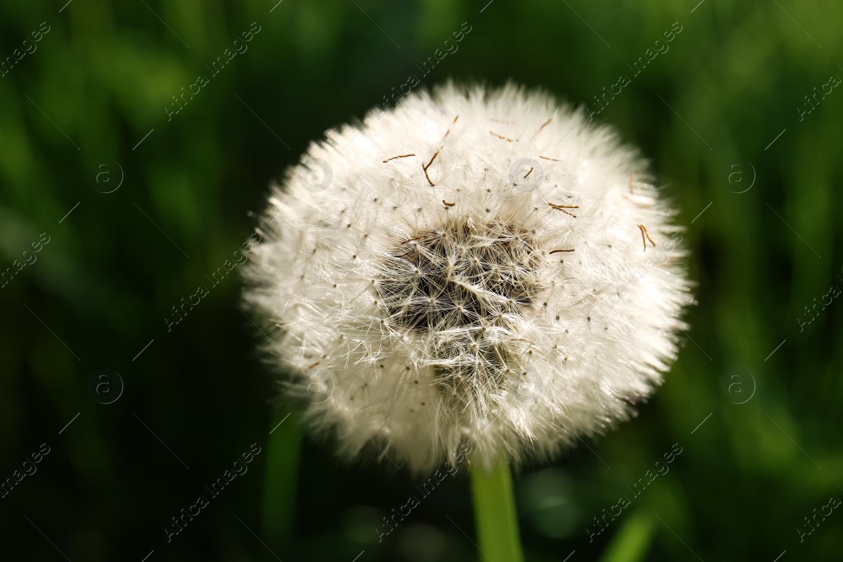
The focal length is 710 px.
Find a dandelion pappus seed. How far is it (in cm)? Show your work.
Pixel: (466, 284)
Edge pixels: (257, 311), (678, 254)
Size in the image = √((678 − 257)² + (311 − 254)²) = 425 px
Real size ≈ 4.3 cm
Depth = focal length × real size ÷ size in the image = 710 × 4.3 ÷ 425 = 7.2 cm
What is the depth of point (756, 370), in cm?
10.0
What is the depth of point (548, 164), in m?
0.073
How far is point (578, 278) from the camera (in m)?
0.071
